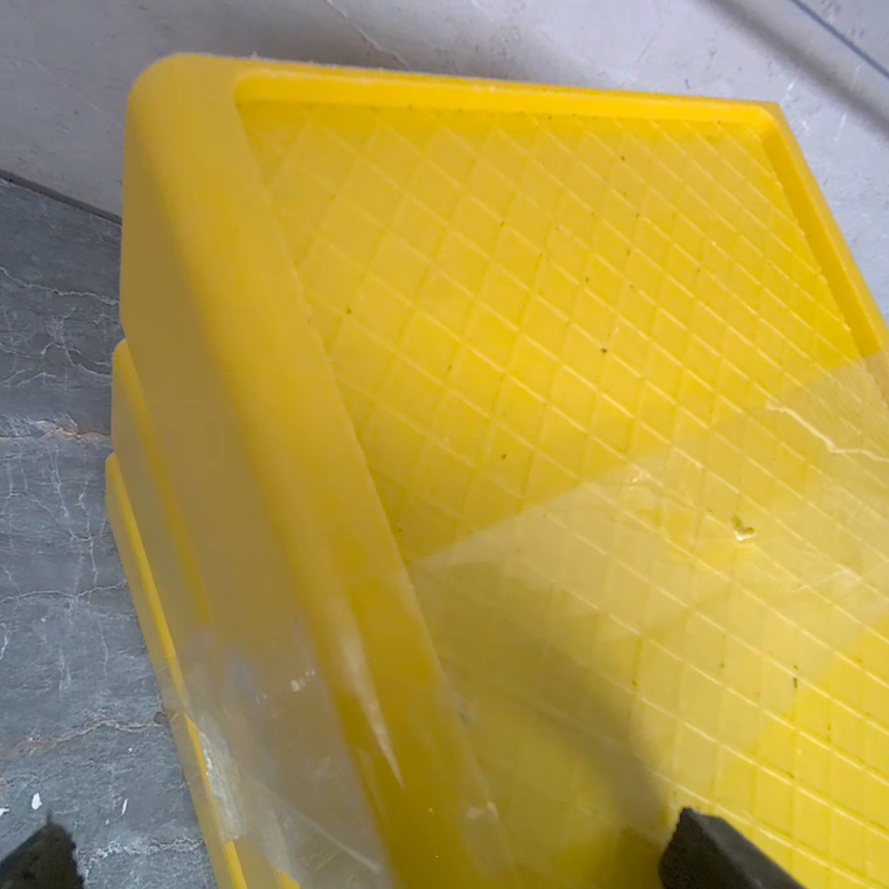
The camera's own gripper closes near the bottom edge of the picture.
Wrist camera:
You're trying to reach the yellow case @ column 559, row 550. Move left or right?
right

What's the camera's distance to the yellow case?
4 inches

